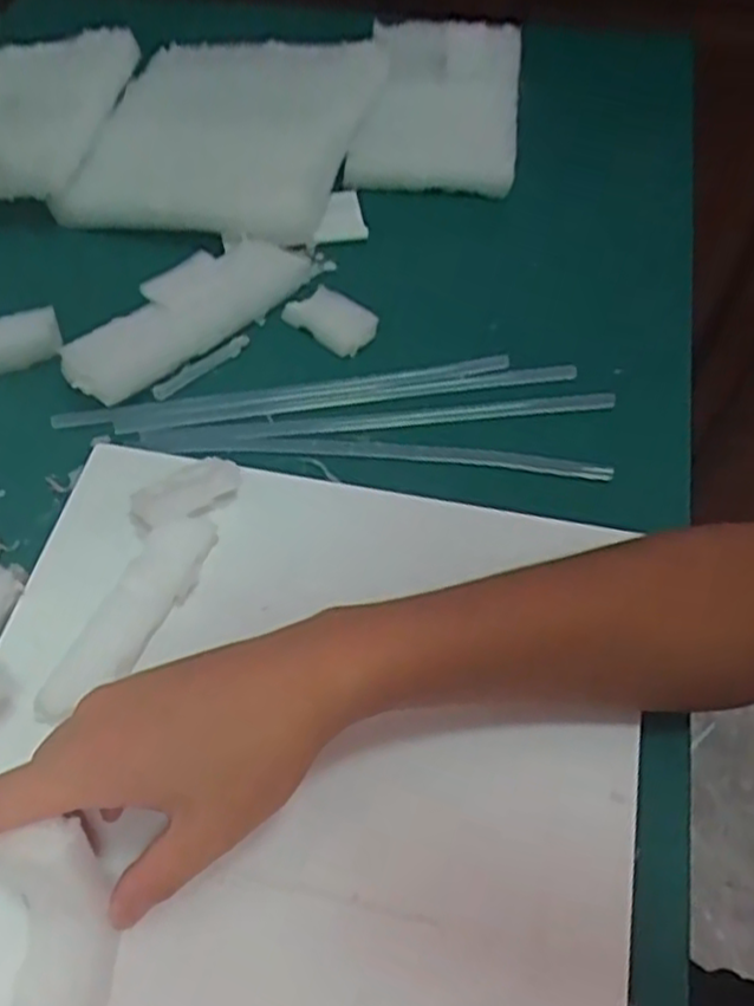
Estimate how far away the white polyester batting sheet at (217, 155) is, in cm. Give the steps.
Endpoints: (49, 206), (383, 52)
Actual size ≈ 25.8 cm
Size in pixels = √((383 - 49)² + (206 - 52)²) = 368 px
Focal length ≈ 840 px
Distance = focal length × actual size / size in pixels = 840 × 25.8 / 368 = 58.9 cm
